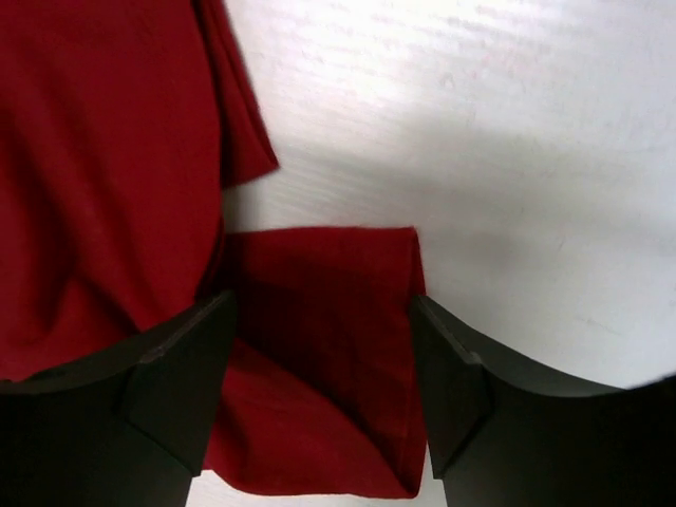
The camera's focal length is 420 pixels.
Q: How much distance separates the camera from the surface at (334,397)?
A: Depth: 182 millimeters.
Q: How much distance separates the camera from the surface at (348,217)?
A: Depth: 150 millimeters.
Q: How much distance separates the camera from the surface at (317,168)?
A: Depth: 146 millimeters.
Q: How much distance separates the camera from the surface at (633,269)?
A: Depth: 136 millimeters.
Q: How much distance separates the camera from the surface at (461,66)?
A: Depth: 124 millimeters.
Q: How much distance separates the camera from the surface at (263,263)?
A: Depth: 163 millimeters.
